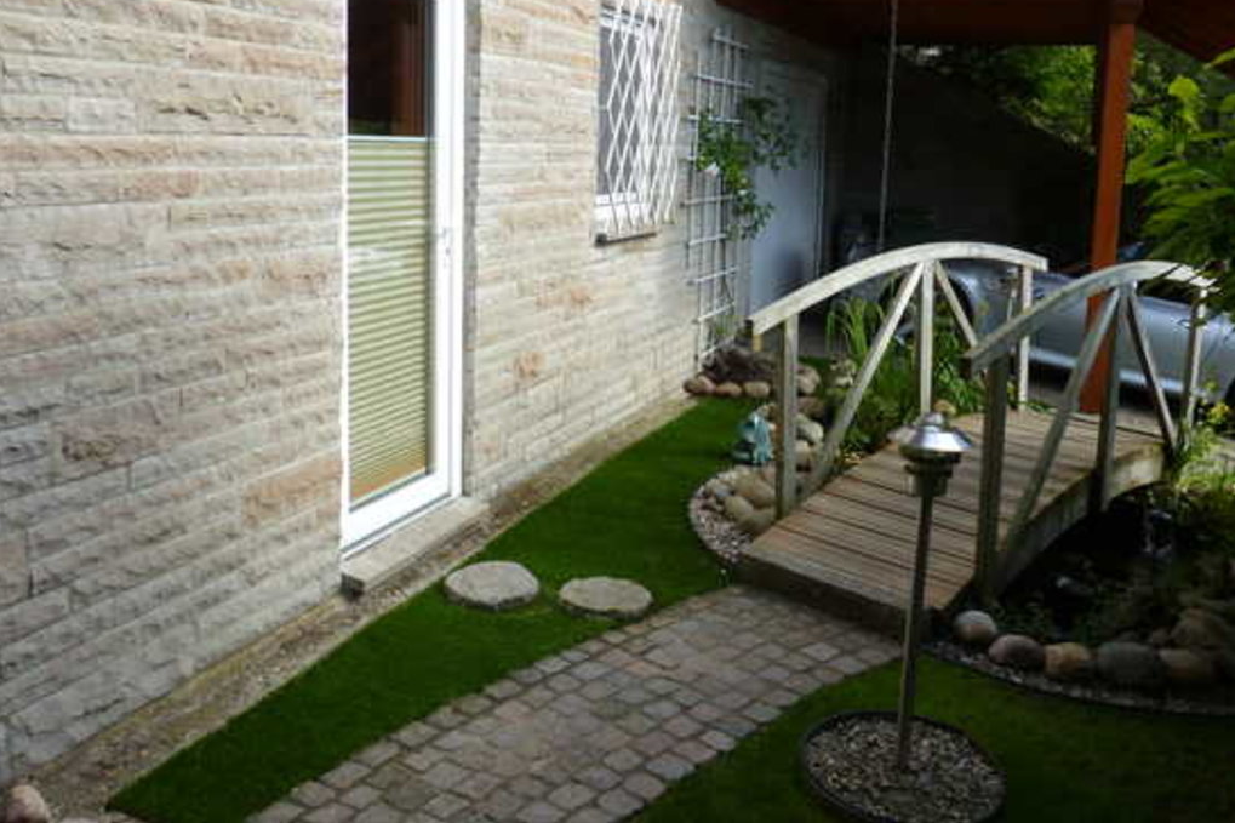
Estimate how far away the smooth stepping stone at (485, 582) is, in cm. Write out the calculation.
Endpoints: (443, 588), (539, 582)
True size ≈ 33.5 cm
Size in the image = sqrt((539 - 443)^2 + (588 - 582)^2) = 96 px
Focal length ≈ 1050 px
Depth = focal length * true size / size in the image = 1050 * 33.5 / 96 = 366.4 cm
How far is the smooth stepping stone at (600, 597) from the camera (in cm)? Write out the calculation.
Endpoints: (558, 590), (653, 603)
True size ≈ 32.5 cm
Size in the image = sqrt((653 - 558)^2 + (603 - 590)^2) = 96 px
Depth = focal length * true size / size in the image = 1050 * 32.5 / 96 = 355.5 cm
